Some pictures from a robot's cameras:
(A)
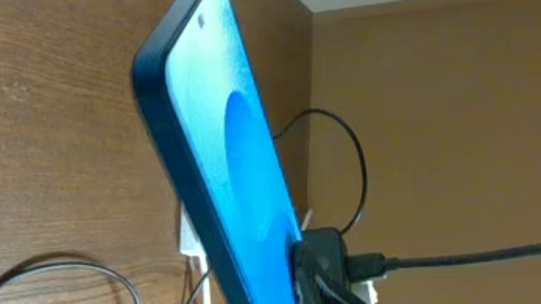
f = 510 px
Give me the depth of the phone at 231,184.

~13.0 centimetres

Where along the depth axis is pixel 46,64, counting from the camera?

~38.9 centimetres

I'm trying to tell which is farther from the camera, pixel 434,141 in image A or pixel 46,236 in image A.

pixel 434,141 in image A

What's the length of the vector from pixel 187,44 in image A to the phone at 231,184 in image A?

~3.7 centimetres

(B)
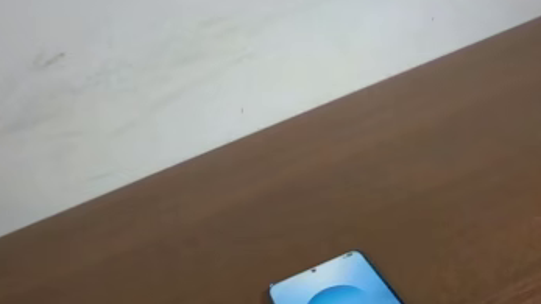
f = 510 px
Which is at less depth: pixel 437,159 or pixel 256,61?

pixel 437,159

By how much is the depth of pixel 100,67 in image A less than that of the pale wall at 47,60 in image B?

9.9 centimetres

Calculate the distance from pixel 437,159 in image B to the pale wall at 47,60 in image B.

~41.4 centimetres

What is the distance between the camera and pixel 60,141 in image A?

~40.0 centimetres

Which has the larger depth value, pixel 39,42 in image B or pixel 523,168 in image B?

pixel 39,42 in image B

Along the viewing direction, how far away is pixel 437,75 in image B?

~63.7 centimetres

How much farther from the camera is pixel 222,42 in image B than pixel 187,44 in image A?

48.1 centimetres

